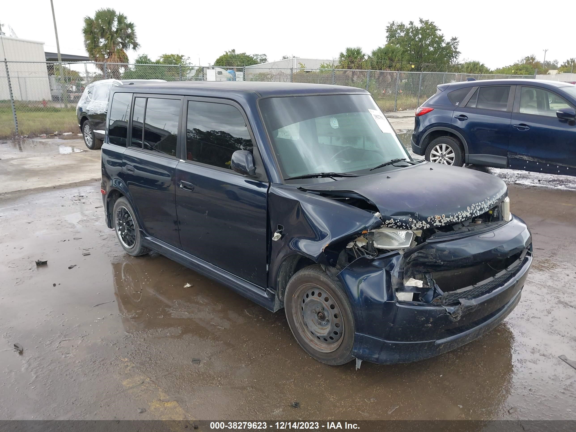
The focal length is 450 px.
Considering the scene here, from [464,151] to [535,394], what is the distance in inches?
252

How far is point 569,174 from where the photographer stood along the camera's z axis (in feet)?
24.9

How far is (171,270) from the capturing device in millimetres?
4988

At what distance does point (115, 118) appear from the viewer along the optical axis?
5090 millimetres

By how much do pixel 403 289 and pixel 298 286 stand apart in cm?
76

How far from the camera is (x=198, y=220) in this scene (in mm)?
3980

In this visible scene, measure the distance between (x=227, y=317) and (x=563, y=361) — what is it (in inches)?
104

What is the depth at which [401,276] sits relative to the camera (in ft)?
9.21

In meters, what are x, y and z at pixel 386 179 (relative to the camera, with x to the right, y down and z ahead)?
(0.75, -0.28, 3.43)

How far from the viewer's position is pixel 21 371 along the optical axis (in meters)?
3.25

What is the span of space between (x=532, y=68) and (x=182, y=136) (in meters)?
58.4

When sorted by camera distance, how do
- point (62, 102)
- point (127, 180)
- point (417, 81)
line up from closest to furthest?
1. point (127, 180)
2. point (62, 102)
3. point (417, 81)

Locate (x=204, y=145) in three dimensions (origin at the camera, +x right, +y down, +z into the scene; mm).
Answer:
(-731, -612, 3920)

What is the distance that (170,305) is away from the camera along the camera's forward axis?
13.8ft

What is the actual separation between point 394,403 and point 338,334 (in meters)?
0.56

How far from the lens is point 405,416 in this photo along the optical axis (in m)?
2.77

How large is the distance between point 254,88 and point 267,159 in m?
0.71

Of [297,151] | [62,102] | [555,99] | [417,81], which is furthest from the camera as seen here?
[417,81]

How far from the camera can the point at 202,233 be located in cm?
398

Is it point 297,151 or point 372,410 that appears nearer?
point 372,410

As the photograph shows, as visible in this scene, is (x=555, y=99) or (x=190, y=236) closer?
(x=190, y=236)

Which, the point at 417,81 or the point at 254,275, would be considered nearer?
the point at 254,275

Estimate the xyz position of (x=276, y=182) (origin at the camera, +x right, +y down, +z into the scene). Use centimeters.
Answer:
(-9, -25, 334)
